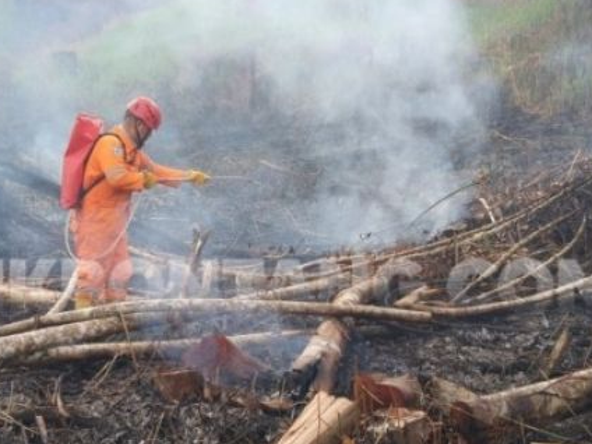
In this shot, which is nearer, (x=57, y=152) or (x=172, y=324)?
(x=172, y=324)

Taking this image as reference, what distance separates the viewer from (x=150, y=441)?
3719 mm

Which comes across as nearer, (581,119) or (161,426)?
(161,426)

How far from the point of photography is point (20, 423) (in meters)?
3.67

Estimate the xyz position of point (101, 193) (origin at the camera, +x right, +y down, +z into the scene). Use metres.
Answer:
(-1.41, -0.21, 5.34)

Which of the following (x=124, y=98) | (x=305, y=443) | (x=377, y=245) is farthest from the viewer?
(x=124, y=98)

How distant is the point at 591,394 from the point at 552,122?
6.58 metres

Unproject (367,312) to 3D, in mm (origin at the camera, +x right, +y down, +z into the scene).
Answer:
(439, 552, 4601)

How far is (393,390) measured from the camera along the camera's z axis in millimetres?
3606

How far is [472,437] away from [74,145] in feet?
11.1

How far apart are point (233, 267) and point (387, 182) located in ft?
11.9

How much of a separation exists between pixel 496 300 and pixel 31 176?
13.9 ft

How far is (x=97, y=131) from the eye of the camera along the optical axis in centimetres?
533

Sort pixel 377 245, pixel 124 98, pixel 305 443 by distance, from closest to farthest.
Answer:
1. pixel 305 443
2. pixel 377 245
3. pixel 124 98

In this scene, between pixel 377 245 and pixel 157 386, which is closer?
pixel 157 386

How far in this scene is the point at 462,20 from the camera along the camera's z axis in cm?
1256

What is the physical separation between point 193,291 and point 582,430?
2.87 meters

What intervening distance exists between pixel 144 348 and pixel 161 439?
2.46 ft

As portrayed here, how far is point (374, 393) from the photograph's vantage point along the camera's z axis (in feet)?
11.8

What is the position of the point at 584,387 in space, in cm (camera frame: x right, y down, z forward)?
(152, 87, 402)

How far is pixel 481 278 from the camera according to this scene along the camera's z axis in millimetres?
5104

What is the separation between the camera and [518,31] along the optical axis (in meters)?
11.6

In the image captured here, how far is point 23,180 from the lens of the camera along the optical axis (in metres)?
6.78
